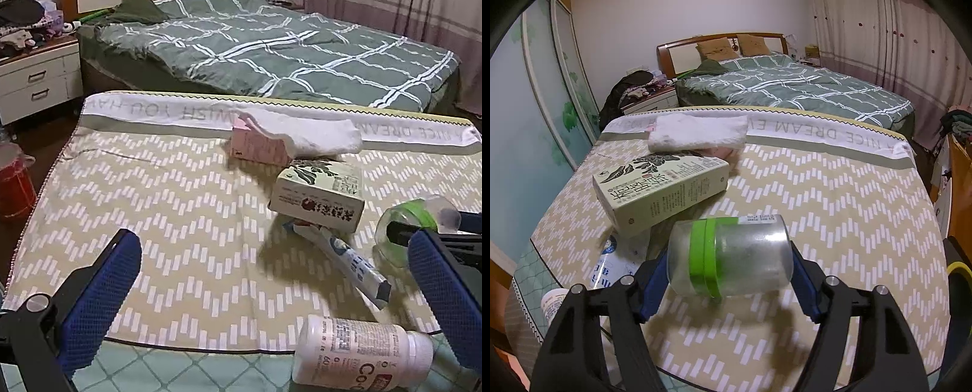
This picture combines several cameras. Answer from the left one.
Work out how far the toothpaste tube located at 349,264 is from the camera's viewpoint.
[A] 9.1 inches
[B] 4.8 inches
A
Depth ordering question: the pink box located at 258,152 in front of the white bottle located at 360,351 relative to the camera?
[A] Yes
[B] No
B
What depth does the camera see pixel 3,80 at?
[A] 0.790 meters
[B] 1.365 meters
B
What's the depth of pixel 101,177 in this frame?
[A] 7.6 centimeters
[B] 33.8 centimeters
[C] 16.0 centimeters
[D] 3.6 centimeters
B
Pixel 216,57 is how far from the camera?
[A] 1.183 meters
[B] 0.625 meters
A
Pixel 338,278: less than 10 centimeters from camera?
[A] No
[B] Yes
A
